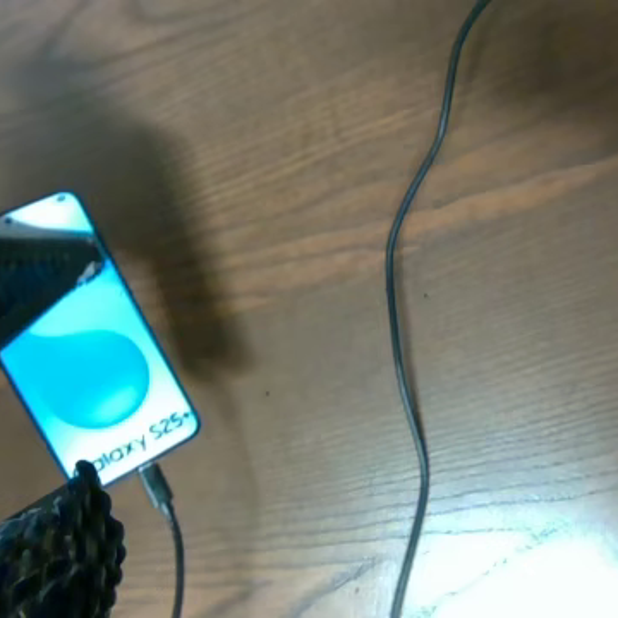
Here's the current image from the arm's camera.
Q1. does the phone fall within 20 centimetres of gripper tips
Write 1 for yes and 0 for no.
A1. 0

